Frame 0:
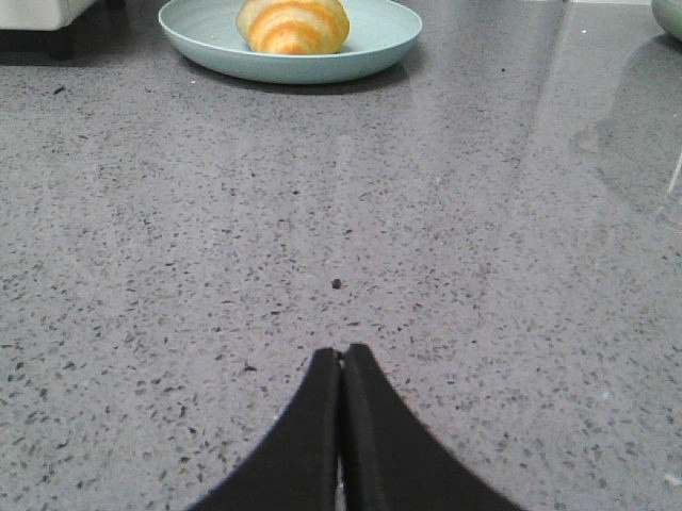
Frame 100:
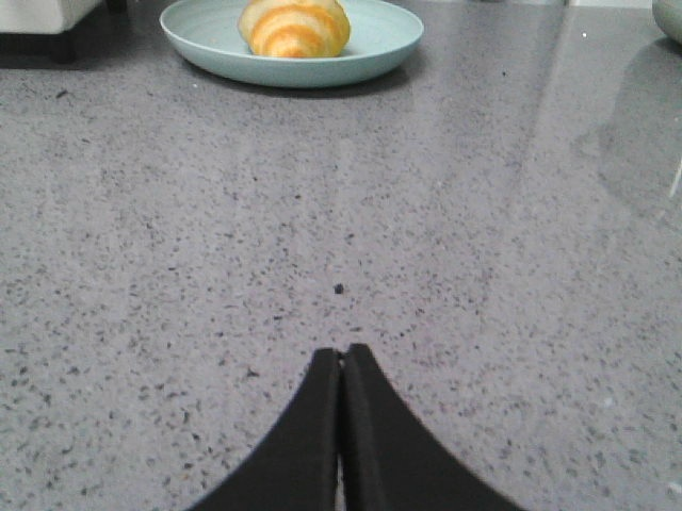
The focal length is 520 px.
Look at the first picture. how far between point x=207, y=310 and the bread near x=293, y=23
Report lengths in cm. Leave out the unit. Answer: 24.8
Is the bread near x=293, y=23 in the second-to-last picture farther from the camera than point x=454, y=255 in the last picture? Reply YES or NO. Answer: YES
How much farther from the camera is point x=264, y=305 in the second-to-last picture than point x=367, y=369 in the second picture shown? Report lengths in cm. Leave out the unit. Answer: 8.8
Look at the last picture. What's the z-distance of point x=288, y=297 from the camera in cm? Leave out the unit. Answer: 19.4
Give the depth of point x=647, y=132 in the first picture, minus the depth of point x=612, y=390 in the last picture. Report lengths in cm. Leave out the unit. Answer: 15.9
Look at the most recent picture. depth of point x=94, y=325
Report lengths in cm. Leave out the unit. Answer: 17.8
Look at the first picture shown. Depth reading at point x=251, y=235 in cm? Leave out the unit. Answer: 22.1
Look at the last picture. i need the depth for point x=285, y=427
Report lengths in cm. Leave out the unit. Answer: 8.1
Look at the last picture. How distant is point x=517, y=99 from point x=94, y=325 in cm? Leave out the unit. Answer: 31.1
